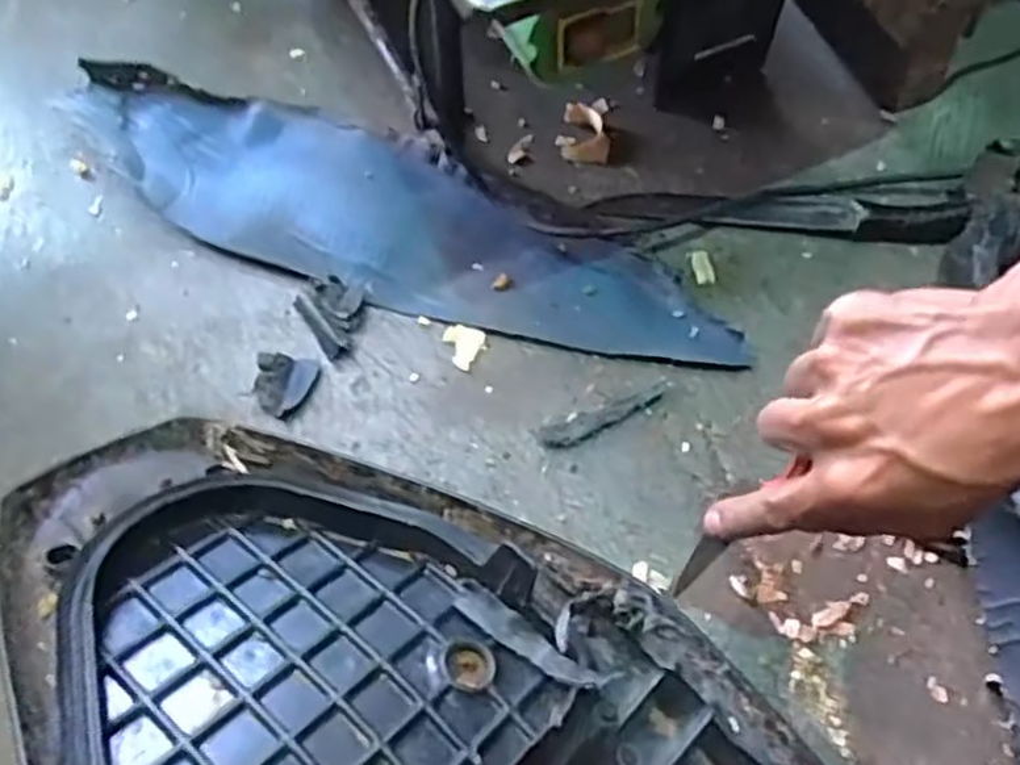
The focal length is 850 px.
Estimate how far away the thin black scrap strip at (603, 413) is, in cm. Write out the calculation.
Endpoints: (536, 438), (671, 386)
True size ≈ 9.2 cm
Size in pixels = sqrt((671 - 536)^2 + (438 - 386)^2) = 145 px
Distance = focal length * true size / size in pixels = 850 * 9.2 / 145 = 53.9 cm
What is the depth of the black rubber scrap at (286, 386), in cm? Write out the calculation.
Endpoints: (252, 384), (317, 384)
True size ≈ 4.2 cm
Size in pixels = 317 - 252 = 65 px
Distance = focal length * true size / size in pixels = 850 * 4.2 / 65 = 54.9 cm
